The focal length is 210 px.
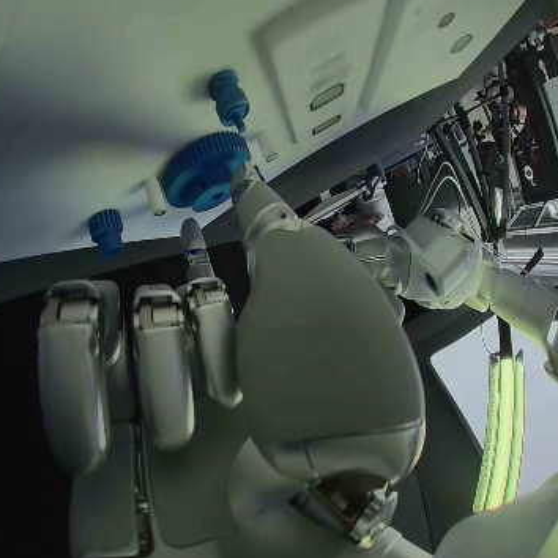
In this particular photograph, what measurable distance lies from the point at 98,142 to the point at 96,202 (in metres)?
0.042

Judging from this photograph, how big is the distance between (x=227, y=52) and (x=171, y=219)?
147mm

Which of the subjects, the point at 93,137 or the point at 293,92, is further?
the point at 293,92

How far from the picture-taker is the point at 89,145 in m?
0.054

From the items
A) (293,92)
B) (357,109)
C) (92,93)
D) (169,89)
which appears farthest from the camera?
(357,109)

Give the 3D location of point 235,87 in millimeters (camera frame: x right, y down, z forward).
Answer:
(-15, -61, 69)

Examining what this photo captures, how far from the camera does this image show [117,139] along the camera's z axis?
0.062 metres

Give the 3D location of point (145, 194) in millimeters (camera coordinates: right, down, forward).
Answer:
(-84, -43, 113)

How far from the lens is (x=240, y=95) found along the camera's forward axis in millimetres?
69

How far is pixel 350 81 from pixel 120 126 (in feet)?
0.398

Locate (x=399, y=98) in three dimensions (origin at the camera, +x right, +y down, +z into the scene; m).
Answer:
(0.119, -0.132, 0.157)

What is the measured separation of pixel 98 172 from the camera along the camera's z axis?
0.226 ft

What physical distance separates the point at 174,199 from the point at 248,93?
0.216 ft

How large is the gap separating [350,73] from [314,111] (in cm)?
3.0

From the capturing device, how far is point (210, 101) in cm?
7.8

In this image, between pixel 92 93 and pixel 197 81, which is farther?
pixel 197 81

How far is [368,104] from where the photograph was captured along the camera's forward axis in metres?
0.140

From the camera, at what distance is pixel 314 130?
0.462 feet

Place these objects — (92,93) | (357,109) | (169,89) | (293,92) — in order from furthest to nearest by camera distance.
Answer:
(357,109) → (293,92) → (169,89) → (92,93)

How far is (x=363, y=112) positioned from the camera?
16.1 centimetres

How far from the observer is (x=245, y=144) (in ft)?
0.383

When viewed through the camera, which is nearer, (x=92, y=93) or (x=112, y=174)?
(x=92, y=93)
